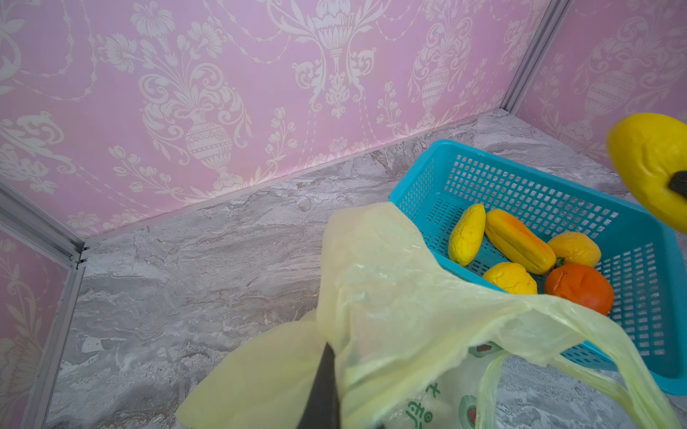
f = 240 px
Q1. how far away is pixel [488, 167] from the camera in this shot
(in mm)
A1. around 457 millimetres

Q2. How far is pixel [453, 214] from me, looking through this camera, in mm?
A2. around 498 millimetres

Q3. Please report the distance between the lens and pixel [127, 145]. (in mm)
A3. around 429 millimetres

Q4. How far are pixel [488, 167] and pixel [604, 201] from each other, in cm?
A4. around 16.8 centimetres

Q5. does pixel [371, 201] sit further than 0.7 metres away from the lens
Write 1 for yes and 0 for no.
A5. 0

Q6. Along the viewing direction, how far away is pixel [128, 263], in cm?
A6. around 44.5 centimetres

